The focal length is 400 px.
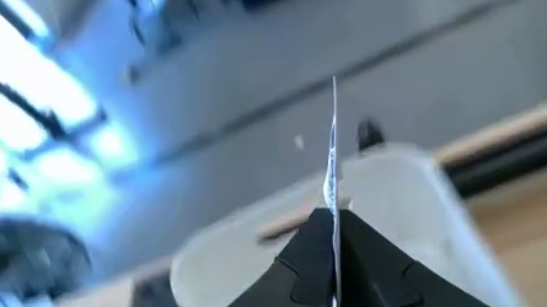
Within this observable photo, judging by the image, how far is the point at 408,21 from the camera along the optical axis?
1872 mm

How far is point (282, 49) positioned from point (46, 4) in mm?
2674

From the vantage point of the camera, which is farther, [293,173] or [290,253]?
[293,173]

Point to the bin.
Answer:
[409, 204]

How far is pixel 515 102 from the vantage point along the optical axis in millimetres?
1326

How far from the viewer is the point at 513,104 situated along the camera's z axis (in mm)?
1325

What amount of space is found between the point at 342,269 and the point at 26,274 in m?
1.758

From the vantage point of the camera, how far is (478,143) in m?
0.236

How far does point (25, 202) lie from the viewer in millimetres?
2518

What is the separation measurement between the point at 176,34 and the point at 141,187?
1473mm

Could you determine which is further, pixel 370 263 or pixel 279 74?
pixel 279 74

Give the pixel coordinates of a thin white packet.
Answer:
(333, 149)

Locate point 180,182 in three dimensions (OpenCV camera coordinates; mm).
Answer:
(-432, 136, 1894)

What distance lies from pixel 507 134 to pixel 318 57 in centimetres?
186.3

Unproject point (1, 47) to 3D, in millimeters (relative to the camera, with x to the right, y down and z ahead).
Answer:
(-2293, -898, 3536)

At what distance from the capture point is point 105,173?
2.267 m

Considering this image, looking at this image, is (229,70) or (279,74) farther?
(229,70)

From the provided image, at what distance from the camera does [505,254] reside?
0.205 meters

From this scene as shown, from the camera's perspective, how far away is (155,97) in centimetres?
257.7
